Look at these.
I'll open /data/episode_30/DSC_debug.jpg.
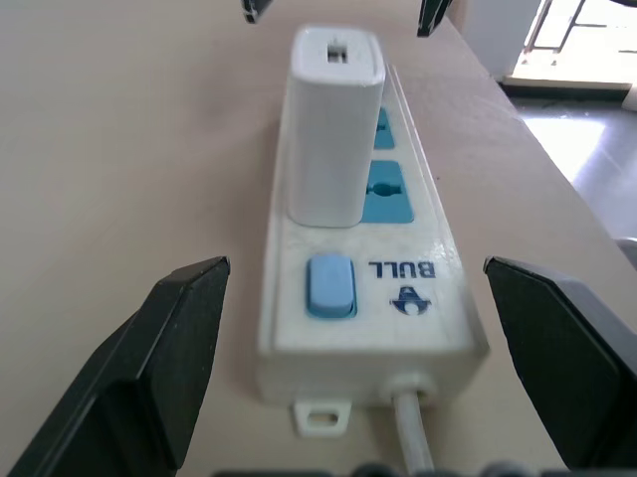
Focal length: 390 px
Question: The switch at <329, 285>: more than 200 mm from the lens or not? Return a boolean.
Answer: false

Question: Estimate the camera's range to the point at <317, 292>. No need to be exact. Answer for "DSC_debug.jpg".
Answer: 101 mm

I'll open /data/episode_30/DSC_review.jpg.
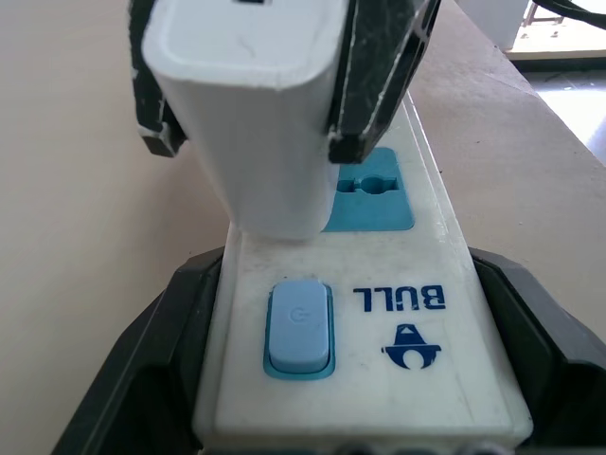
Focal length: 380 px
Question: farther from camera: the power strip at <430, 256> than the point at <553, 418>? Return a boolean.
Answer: true

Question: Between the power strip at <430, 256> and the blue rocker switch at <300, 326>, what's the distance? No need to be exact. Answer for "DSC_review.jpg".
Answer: 36 mm

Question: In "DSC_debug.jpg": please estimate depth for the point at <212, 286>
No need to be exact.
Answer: 94 mm

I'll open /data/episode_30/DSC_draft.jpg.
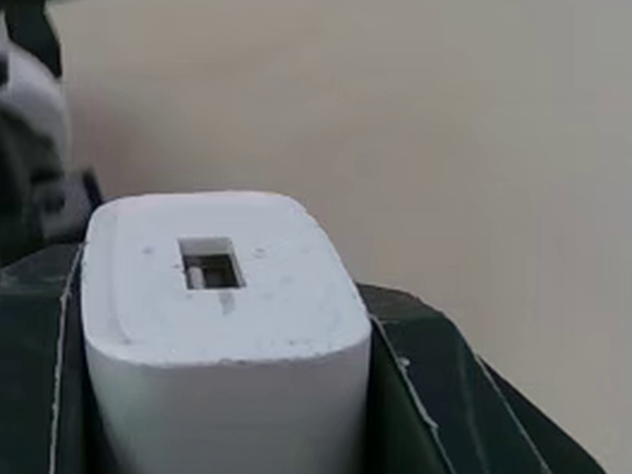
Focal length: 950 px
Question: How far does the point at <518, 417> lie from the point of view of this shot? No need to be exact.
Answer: 72 mm

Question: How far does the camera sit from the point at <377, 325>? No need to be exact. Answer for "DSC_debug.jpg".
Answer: 98 mm

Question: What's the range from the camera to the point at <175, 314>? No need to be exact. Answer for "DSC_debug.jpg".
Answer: 71 mm

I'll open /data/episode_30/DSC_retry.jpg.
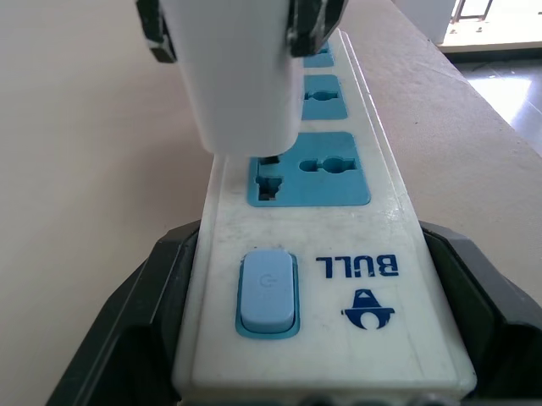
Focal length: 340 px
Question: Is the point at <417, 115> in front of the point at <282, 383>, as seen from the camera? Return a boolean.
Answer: false

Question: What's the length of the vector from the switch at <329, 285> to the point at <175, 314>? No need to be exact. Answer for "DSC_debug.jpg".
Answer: 43 mm

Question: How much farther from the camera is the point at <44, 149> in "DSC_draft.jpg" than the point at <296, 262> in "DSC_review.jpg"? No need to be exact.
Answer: 114 mm

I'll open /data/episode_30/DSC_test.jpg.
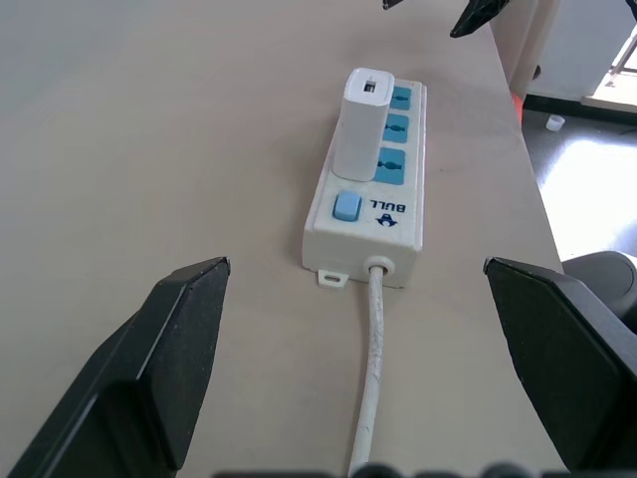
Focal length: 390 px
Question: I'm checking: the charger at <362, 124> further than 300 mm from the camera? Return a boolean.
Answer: false

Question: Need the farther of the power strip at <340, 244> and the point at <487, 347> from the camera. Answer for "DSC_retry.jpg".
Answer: the power strip at <340, 244>

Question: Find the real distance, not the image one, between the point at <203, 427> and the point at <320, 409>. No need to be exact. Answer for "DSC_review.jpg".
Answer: 21 mm

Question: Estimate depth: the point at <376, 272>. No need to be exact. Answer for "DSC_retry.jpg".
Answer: 77 mm

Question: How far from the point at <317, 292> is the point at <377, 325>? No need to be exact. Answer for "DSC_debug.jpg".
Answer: 17 mm

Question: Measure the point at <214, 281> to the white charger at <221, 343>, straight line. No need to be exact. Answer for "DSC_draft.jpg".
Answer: 10 mm

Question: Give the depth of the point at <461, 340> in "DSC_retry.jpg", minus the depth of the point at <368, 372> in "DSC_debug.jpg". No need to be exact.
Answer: -35 mm

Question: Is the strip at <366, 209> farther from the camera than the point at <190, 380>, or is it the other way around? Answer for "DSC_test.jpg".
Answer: the strip at <366, 209>

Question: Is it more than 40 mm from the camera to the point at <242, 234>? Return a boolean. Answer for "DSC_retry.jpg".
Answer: true

